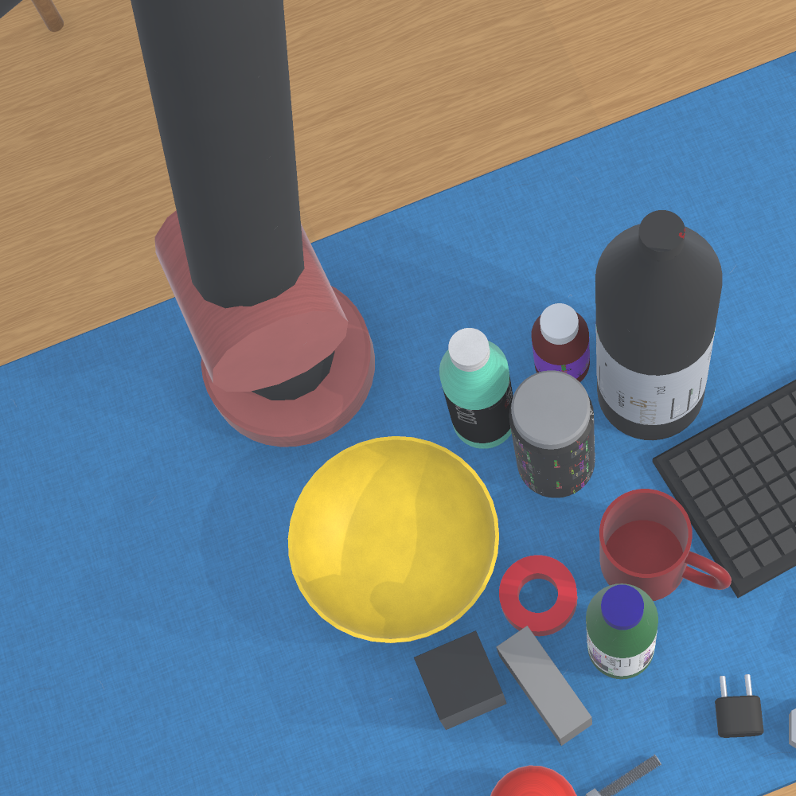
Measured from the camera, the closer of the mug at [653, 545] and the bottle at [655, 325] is the bottle.
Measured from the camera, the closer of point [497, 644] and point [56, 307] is point [497, 644].
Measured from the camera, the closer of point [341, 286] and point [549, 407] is point [549, 407].
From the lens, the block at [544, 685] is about 1.27 meters away.
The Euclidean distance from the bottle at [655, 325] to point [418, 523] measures 0.31 meters.
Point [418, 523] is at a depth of 1.36 meters.
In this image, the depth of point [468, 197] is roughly 1.46 meters.
